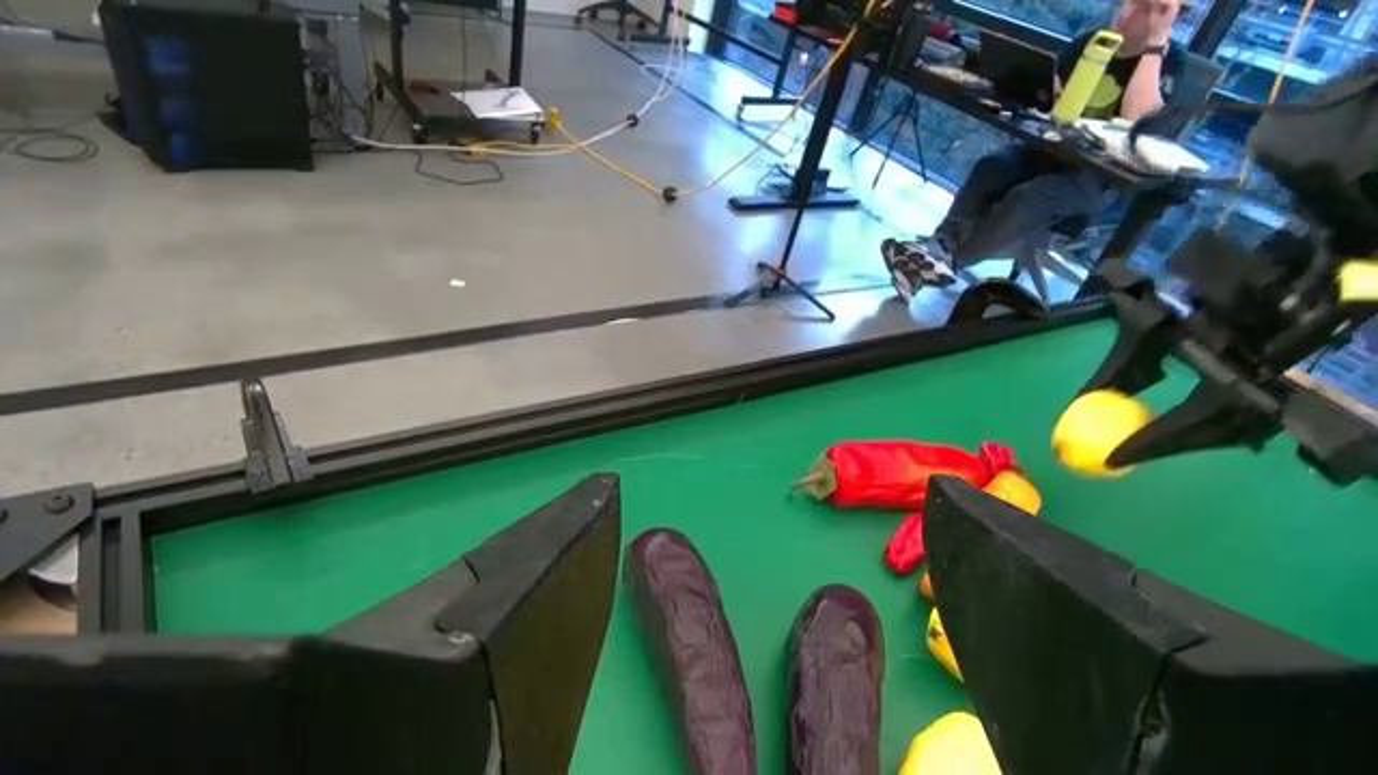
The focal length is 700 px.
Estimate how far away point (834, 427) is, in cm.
46.9
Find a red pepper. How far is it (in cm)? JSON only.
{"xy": [868, 474], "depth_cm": 39.6}
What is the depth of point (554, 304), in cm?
200.2
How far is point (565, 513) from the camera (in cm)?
9.2
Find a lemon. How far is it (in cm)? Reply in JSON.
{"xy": [1103, 418], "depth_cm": 39.5}
